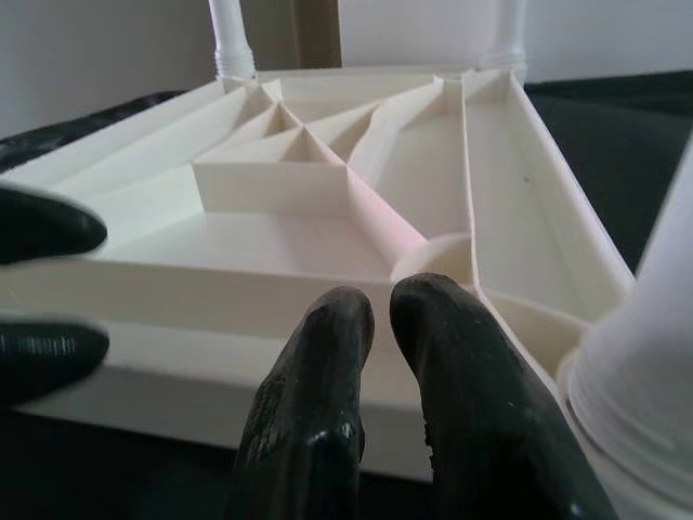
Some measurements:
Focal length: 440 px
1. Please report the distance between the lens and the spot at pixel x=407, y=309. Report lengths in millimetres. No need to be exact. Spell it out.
Eighty-six millimetres
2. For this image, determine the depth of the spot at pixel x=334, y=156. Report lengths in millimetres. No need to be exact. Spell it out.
Two hundred fifty-one millimetres
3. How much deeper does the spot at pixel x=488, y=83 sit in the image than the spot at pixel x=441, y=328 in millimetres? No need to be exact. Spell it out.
Three hundred fifty-five millimetres
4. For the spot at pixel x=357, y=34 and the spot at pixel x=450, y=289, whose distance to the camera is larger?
The spot at pixel x=357, y=34
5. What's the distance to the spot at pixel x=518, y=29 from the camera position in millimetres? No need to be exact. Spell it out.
Four hundred fifteen millimetres
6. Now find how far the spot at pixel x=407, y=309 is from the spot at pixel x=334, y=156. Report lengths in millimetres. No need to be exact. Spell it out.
One hundred seventy-nine millimetres
